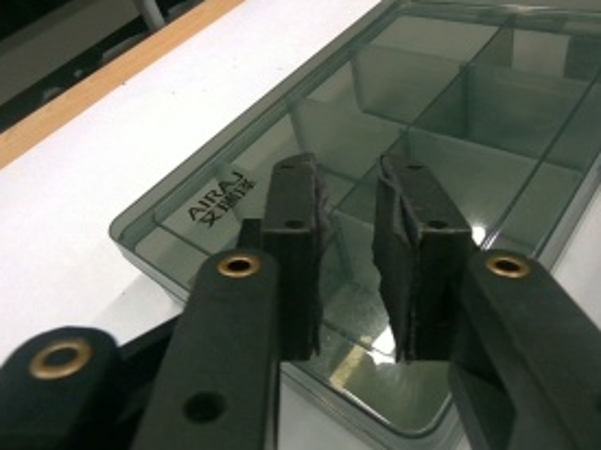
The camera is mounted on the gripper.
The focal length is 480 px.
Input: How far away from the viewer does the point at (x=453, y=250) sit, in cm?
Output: It's roughly 8.0 centimeters from the lens.
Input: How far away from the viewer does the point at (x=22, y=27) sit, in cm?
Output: It's roughly 150.6 centimeters from the lens.
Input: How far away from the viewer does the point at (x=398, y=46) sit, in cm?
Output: It's roughly 24.1 centimeters from the lens.
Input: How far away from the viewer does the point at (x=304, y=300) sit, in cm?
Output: It's roughly 8.3 centimeters from the lens.
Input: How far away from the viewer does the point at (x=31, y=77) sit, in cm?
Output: It's roughly 151.5 centimeters from the lens.
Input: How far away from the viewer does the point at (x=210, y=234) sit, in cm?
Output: It's roughly 16.2 centimeters from the lens.
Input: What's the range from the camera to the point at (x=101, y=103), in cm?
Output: Roughly 34.8 centimeters.
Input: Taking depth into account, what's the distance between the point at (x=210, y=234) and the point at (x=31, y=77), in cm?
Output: Roughly 165.3 centimeters in a straight line.
